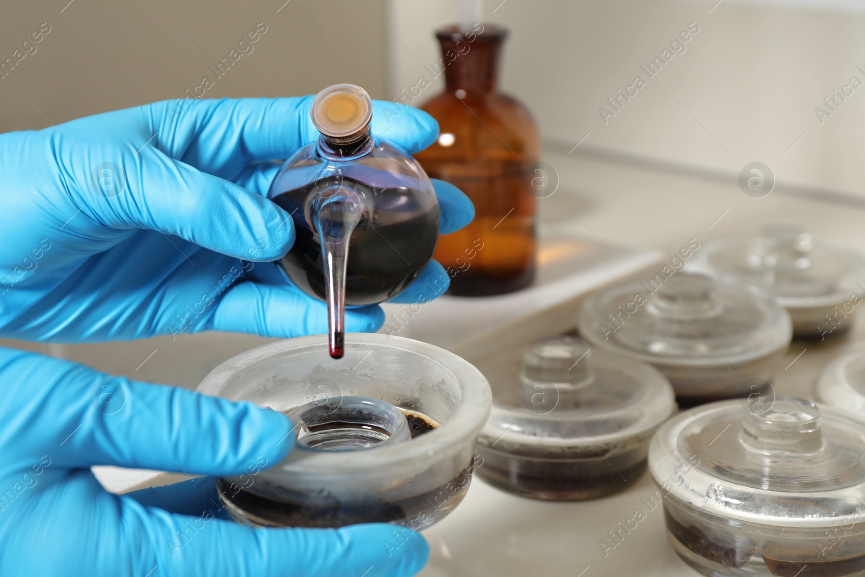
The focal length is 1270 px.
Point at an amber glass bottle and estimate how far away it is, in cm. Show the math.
Location: (484, 167)
Endpoints: (471, 32), (497, 291)
Span in the image = sqrt((497 - 471)^2 + (291 - 32)^2) = 260 px
Actual span ≈ 13.9 cm
Distance = focal length * actual span / span in the image = 1270 * 13.9 / 260 = 67.9 cm
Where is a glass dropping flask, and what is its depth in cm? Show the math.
Location: (353, 211)
Endpoints: (340, 356), (343, 84)
Span in the image = sqrt((343 - 340)^2 + (356 - 84)^2) = 272 px
Actual span ≈ 9.2 cm
Distance = focal length * actual span / span in the image = 1270 * 9.2 / 272 = 43.0 cm
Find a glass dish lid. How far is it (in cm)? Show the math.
Location: (686, 321)
Endpoints: (579, 317), (791, 328)
Span in the image = sqrt((791 - 579)^2 + (328 - 317)^2) = 212 px
Actual span ≈ 10.0 cm
Distance = focal length * actual span / span in the image = 1270 * 10.0 / 212 = 59.9 cm
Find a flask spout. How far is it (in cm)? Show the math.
Location: (335, 252)
Endpoints: (335, 186), (335, 357)
Span in the image = 357 - 186 = 171 px
Actual span ≈ 5.7 cm
Distance = focal length * actual span / span in the image = 1270 * 5.7 / 171 = 42.3 cm
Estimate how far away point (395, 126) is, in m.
0.51
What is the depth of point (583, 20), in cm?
93.2
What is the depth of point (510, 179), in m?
0.67
